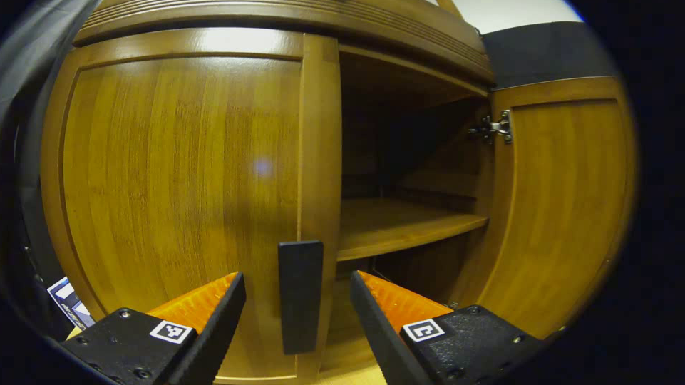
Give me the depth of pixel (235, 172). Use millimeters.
Seen from the camera, pixel (235, 172) lies at a depth of 140 mm.
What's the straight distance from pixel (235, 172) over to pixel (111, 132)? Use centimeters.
distance from pixel (235, 172) to pixel (111, 132) is roughly 10.3 cm
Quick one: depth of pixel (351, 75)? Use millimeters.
Pixel (351, 75) has a depth from the camera of 225 mm.
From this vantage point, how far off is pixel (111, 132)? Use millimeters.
Pixel (111, 132) has a depth from the camera of 90 mm.
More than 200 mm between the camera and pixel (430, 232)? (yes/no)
Yes.
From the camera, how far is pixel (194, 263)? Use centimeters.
Pixel (194, 263) is at a depth of 13.6 cm.
